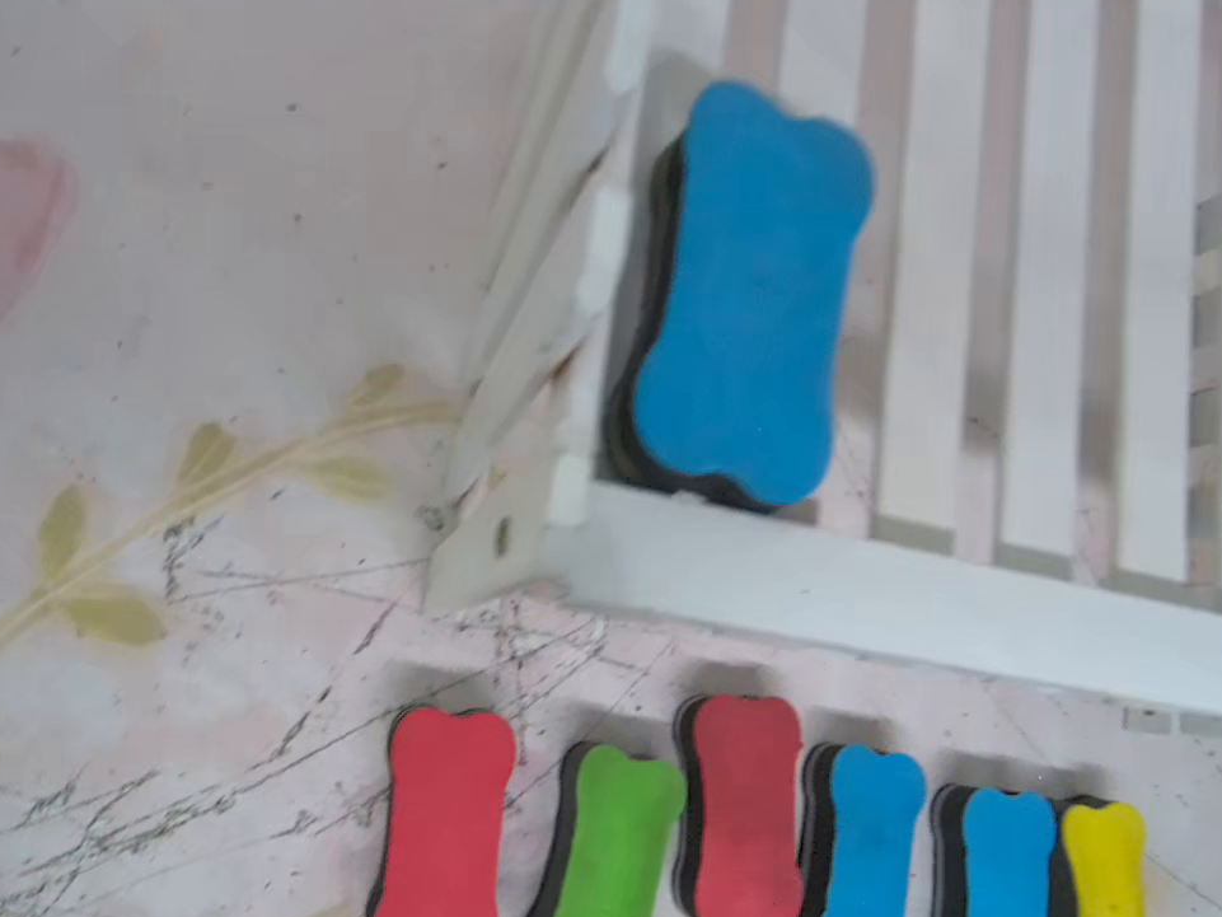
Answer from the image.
- Length of the blue eraser at (725, 412) (longest side) (mm)? Tell me briefly.
- 69 mm, roughly.
- Does the blue eraser at (725, 412) surpass 16 mm in width? (yes/no)
- Yes
- Between the red eraser at (453, 756) and the blue eraser at (725, 412), what's closest to the camera? Tell me briefly.
- The blue eraser is nearer.
- Report the depth value at the green eraser at (623, 799). (in mm) Tell me briefly.
- I'd estimate 273 mm.
- How far from the red eraser at (453, 756) is the blue eraser at (725, 412) (mm)? Tell me briefly.
- I'd say 151 mm.
